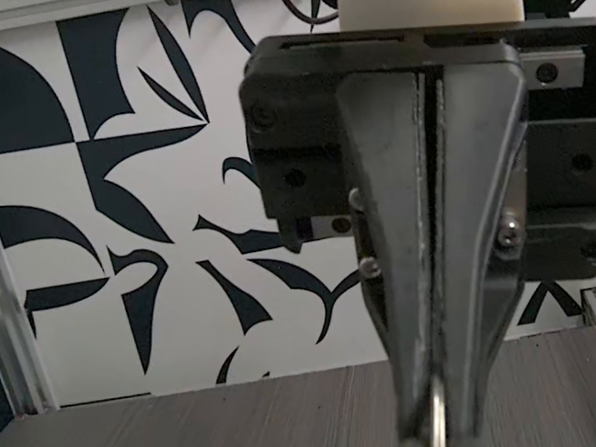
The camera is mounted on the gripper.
Next: the spot at <220, 410> or the spot at <351, 121>, which is closer to the camera?
the spot at <351, 121>
what is distance between the spot at <220, 410> and the spot at <104, 361>
In cm, please.
22.1cm
What's the distance to the spot at <304, 300> from the camera position, in cm?
83.0cm
depth of the spot at <104, 361> relative to the spot at <298, 404>, how much more
In cm, please.
18.2cm
